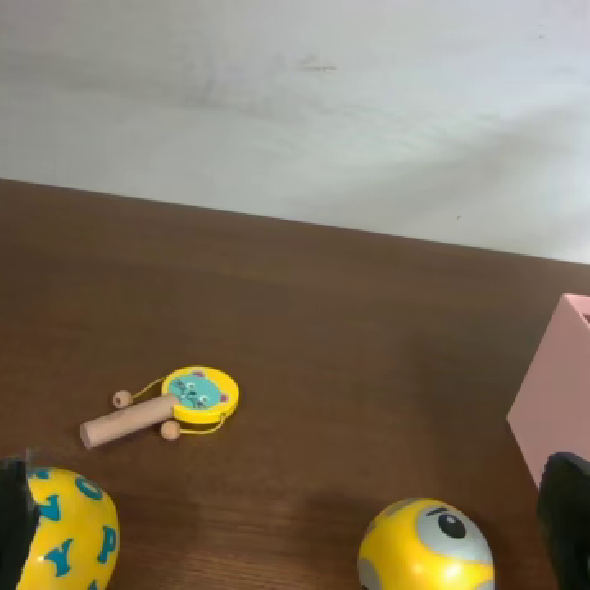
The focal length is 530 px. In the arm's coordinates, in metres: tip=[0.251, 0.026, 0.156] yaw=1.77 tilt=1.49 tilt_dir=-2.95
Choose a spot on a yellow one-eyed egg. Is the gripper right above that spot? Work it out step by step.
Yellow one-eyed egg: at (423, 549)
Going straight down, the gripper lands: below the image
Offset right in the image: about 0.069 m
Offset up in the image: about 0.068 m
Image right, in the arm's axes = (cos(yaw), sin(yaw)) = (cos(1.77), sin(1.77)) = (-0.198, 0.980)
Image up, in the arm's axes = (-sin(yaw), cos(yaw)) = (-0.980, -0.198)
Move = offset right * image right + offset up * image up = 0.069 * (-0.198, 0.980) + 0.068 * (-0.980, -0.198) = (-0.080, 0.054) m
Target = tip + move = (0.251, 0.026) + (-0.080, 0.054) = (0.171, 0.080) m
Length of the move = sqrt((-0.080)^2 + 0.054^2) = 0.097 m
Lined up (within 0.02 m)? 0.097 >= 0.02, so no
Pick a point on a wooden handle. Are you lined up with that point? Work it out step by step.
Wooden handle: at (110, 426)
Going straight down, the gripper lands: below the image
Offset right in the image: about -0.085 m
Offset up in the image: about 0.157 m
Image right, in the arm's axes = (cos(yaw), sin(yaw)) = (cos(1.77), sin(1.77)) = (-0.198, 0.980)
Image up, in the arm's axes = (-sin(yaw), cos(yaw)) = (-0.980, -0.198)
Move = offset right * image right + offset up * image up = -0.085 * (-0.198, 0.980) + 0.157 * (-0.980, -0.198) = (-0.137, -0.114) m
Target = tip + move = (0.251, 0.026) + (-0.137, -0.114) = (0.114, -0.088) m
Length of the move = sqrt((-0.137)^2 + (-0.114)^2) = 0.178 m
Lined up (within 0.02 m)? 0.178 >= 0.02, so no
